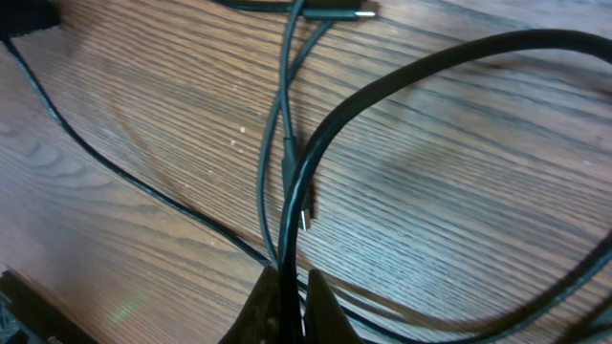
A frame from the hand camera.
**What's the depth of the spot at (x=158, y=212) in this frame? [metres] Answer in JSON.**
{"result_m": 0.222}

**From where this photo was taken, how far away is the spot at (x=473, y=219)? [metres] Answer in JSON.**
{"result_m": 0.132}

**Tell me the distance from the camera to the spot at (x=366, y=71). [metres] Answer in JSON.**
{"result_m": 0.134}

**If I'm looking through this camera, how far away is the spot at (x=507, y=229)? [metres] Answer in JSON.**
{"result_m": 0.127}

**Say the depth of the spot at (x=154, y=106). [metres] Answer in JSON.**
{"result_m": 0.195}

